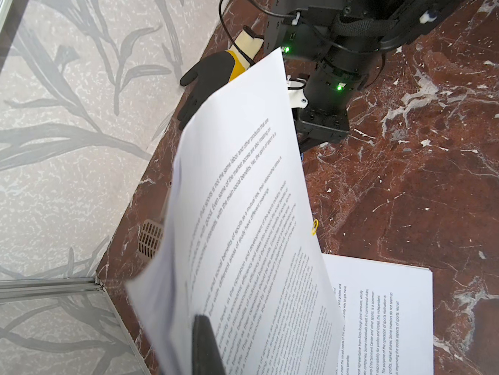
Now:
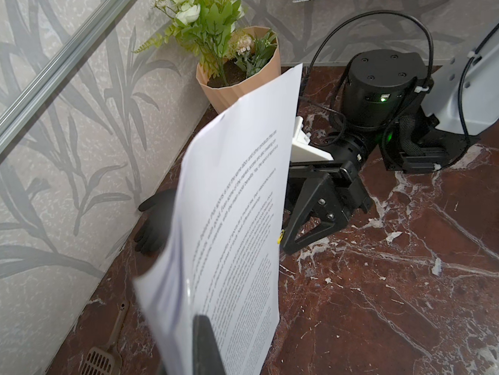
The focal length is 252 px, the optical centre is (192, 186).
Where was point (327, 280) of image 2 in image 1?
[425, 142]
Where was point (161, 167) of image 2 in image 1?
[203, 29]
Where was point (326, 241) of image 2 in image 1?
[433, 90]
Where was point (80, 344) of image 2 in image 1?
[137, 218]
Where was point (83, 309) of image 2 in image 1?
[136, 188]
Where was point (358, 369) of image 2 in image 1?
[451, 245]
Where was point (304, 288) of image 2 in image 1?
[387, 154]
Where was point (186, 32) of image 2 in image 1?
out of view
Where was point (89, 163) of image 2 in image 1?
[116, 25]
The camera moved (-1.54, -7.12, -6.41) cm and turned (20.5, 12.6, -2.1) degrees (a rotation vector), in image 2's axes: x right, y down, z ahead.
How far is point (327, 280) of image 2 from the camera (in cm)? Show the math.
Same point in image 1: (425, 142)
Lens distortion: small, but non-square pixels can throw off triangulation
Depth by eye ≈ 45.2 cm
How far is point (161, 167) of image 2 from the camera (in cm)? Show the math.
Same point in image 1: (203, 29)
Lens distortion: small, but non-square pixels can throw off triangulation
Depth by eye ≈ 78.0 cm
